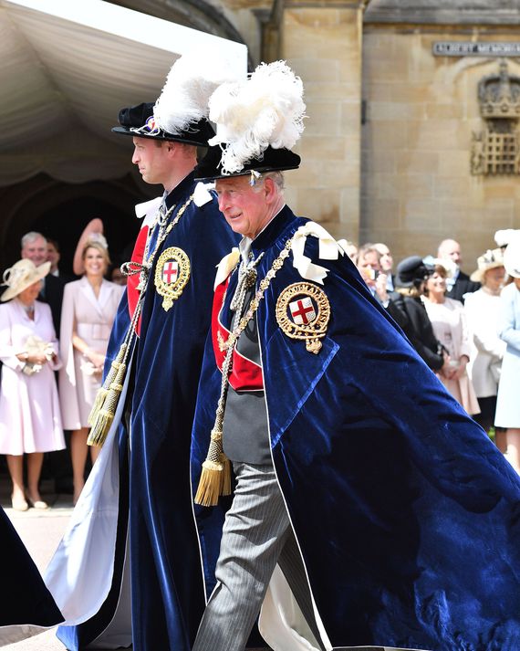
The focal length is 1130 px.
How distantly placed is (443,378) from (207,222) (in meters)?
4.08

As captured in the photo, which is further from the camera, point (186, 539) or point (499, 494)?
point (186, 539)

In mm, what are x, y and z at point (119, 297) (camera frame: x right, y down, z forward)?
(-953, -193, 7723)

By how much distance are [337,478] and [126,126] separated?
165cm

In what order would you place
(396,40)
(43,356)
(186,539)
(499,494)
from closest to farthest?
(499,494), (186,539), (43,356), (396,40)

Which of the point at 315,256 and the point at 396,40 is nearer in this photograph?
the point at 315,256

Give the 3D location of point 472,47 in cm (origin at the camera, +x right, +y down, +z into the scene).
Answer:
(240, -314, 1281)

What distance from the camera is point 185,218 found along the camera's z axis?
4.15 metres

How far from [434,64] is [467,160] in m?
1.14

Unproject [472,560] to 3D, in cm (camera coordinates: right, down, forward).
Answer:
(60, 66, 320)

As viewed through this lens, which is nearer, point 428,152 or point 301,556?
point 301,556

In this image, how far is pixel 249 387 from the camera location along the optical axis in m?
3.43

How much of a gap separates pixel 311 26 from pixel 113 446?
7677 millimetres

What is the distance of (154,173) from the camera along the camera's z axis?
13.8 feet

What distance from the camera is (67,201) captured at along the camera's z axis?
18547 mm

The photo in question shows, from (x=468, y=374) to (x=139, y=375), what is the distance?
4.45 metres

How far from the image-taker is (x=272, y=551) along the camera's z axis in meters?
3.36

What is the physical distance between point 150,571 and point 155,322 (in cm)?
87

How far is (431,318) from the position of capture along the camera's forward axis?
7.86 meters

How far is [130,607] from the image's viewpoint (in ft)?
14.6

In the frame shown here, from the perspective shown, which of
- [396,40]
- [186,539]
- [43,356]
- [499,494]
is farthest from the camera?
[396,40]

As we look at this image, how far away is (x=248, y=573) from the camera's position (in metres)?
3.33

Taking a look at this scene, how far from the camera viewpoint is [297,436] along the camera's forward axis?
129 inches
